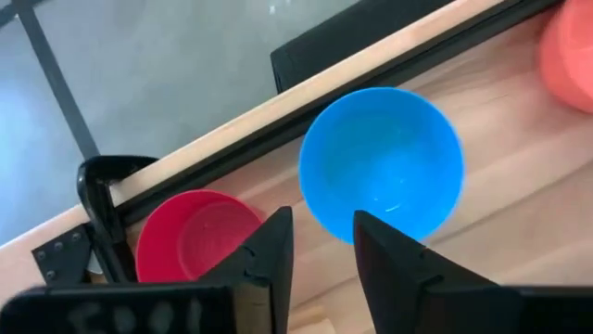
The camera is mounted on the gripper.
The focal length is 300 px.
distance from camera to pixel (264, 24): 1.105 m.
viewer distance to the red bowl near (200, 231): 0.283 m.
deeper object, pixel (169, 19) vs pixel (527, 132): Pixel (169, 19).
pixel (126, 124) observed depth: 1.196 m.
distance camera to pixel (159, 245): 0.260 m.
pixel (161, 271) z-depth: 0.262 m.
